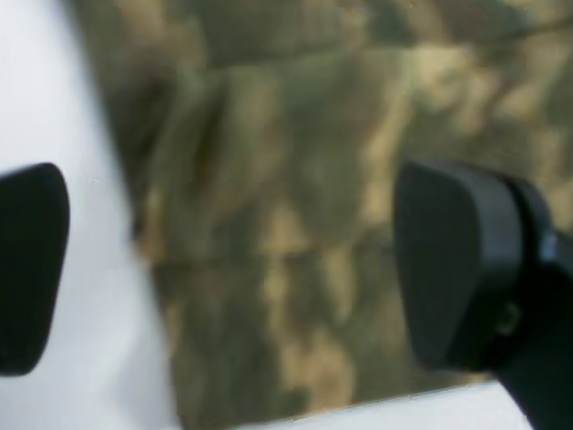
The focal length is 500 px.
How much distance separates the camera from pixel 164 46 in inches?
7.58

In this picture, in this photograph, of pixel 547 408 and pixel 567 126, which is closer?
pixel 547 408

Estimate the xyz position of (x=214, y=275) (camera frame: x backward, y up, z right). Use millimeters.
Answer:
(-196, -24, -29)

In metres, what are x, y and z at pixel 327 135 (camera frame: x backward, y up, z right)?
(-0.198, 0.031, 0.016)

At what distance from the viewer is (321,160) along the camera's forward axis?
0.198 metres

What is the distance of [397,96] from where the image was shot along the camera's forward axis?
200 millimetres

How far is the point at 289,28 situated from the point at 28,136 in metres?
0.111

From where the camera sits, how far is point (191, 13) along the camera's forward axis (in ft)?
0.637

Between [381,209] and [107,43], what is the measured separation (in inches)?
4.98

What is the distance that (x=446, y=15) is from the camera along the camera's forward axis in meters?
0.202

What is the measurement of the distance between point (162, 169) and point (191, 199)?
0.054 ft

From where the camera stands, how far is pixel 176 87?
193 mm

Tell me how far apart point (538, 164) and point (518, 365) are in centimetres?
15.1

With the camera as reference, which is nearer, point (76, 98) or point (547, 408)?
point (547, 408)

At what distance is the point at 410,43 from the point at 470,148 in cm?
4.8

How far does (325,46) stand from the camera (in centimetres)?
19.8

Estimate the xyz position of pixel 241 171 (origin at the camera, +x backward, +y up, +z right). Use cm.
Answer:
(-19.6, 1.7, -1.8)

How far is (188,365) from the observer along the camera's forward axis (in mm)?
196

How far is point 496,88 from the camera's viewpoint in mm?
204

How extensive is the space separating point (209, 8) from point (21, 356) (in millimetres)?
157

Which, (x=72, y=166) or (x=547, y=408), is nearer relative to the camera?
(x=547, y=408)
